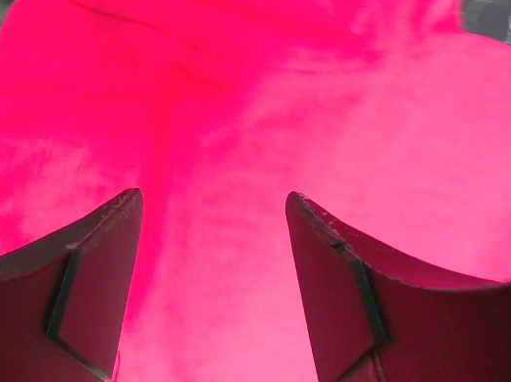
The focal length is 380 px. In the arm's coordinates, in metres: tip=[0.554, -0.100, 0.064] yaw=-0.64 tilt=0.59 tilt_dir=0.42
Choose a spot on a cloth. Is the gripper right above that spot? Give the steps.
Cloth: pixel (221, 63)
Spot straight below the gripper: (185, 157)
Error right in the picture: about 0.018 m
Error up in the picture: about 0.046 m
Picture right, in the arm's axes = (cos(yaw), sin(yaw)) = (cos(-0.64), sin(-0.64)) = (0.802, -0.597)
Picture up, in the arm's axes = (-sin(yaw), cos(yaw)) = (0.597, 0.802)
Move = error right * picture right + error up * picture up = 0.018 * (0.802, -0.597) + 0.046 * (0.597, 0.802) = (0.042, 0.026) m
Goal = tip + move = (0.554, -0.100) + (0.042, 0.026) = (0.596, -0.074) m
Length of the move = sqrt(0.042^2 + 0.026^2) = 0.049 m
Lined up (within 0.02 m)? 0.049 >= 0.02, so no
